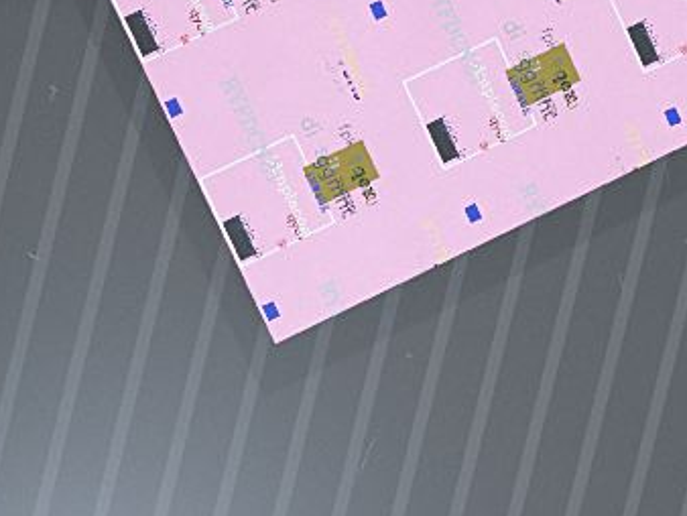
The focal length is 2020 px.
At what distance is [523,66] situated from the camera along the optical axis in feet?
1.58

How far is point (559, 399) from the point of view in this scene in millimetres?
504

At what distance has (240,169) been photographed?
47.6 centimetres

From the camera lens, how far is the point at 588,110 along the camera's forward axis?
1.587 feet

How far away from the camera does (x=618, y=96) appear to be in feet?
1.59

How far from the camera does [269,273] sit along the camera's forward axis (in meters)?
0.48
